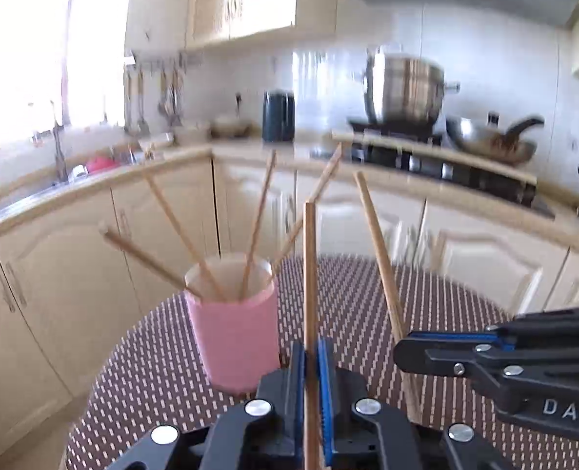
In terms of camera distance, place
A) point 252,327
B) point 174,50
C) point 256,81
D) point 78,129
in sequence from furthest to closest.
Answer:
1. point 256,81
2. point 174,50
3. point 78,129
4. point 252,327

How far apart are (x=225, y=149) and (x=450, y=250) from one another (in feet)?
2.86

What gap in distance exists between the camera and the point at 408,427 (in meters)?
0.06

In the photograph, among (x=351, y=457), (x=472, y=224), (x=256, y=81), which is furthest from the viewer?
(x=256, y=81)

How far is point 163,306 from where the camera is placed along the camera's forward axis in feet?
1.24

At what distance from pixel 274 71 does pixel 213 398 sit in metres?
1.64

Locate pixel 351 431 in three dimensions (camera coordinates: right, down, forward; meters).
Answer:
(0.016, 0.051, 0.065)

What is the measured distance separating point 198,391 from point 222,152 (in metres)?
0.97

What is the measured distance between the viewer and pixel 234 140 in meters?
1.39

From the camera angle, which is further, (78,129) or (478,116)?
(78,129)

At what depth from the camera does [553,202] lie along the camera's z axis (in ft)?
2.34

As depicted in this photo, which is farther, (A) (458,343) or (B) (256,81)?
(B) (256,81)

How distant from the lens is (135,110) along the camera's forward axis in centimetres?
130.4

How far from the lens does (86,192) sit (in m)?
0.75

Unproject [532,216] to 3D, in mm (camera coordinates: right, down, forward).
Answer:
(562, -65, 534)

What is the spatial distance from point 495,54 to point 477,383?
4.300ft

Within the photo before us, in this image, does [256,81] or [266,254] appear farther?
[256,81]

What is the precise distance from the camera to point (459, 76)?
0.96m

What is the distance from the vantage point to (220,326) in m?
0.23

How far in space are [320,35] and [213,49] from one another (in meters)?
0.60

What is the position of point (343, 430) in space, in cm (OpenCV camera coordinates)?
(1.4, 5.1, 6.6)

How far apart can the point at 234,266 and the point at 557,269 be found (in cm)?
73.4

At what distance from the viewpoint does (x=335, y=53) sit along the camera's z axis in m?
1.26
